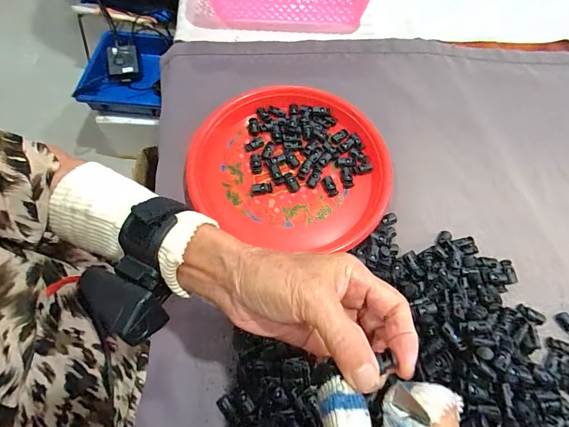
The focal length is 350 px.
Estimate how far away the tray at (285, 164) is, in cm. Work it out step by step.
Endpoints: (184, 168), (393, 168)
Real size ≈ 27.9 cm
Size in the image = 393 − 184 = 209 px
Distance from the camera = focal length × real size / size in the image = 350 × 27.9 / 209 = 46.7 cm
